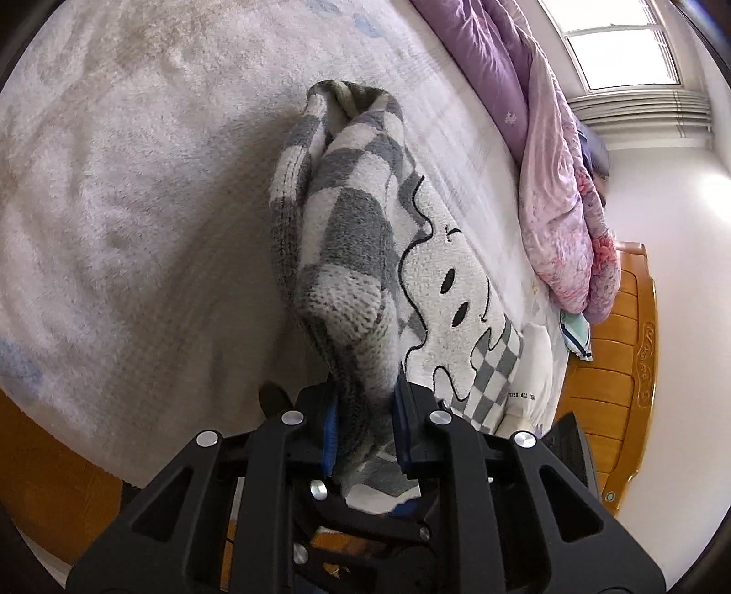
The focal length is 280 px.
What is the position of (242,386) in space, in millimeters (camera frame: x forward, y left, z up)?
(208, 104, -77)

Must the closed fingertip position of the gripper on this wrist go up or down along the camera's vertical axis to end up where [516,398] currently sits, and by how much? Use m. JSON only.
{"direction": "down", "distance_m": 0.212}

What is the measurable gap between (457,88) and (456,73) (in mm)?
59

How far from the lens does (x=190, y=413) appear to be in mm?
177

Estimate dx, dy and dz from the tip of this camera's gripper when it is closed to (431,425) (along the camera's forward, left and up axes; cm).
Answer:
(-5.4, -2.0, -0.5)

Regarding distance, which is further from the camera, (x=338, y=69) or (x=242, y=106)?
(x=338, y=69)

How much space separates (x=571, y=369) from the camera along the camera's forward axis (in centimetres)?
115.3

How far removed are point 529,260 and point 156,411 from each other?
2.695 ft

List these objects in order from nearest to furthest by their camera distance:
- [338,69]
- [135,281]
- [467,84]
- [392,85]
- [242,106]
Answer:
[135,281] < [242,106] < [338,69] < [392,85] < [467,84]

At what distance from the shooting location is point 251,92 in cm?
20.1

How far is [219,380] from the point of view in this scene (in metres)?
0.195

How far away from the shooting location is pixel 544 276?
71.0cm

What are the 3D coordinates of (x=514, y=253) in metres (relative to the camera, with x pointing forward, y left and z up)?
(0.601, -0.353, 0.096)

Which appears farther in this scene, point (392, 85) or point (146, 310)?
point (392, 85)

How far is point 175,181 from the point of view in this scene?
17.0cm

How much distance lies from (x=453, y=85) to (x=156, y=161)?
0.561 metres

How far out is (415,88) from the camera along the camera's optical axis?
0.358 meters

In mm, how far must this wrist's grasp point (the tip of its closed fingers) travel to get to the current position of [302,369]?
136

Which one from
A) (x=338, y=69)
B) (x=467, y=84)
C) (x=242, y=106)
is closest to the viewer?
(x=242, y=106)

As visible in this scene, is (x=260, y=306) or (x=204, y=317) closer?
(x=204, y=317)

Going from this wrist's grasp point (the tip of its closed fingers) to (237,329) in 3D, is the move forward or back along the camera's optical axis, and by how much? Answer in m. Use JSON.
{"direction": "forward", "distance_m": 0.077}

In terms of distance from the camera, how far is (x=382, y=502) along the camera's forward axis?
0.323 m

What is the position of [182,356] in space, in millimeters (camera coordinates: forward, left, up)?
(177, 141, -48)

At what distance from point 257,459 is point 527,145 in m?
0.801

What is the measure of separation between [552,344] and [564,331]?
19.6 centimetres

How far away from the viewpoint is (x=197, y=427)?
18.0 centimetres

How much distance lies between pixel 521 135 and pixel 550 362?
621mm
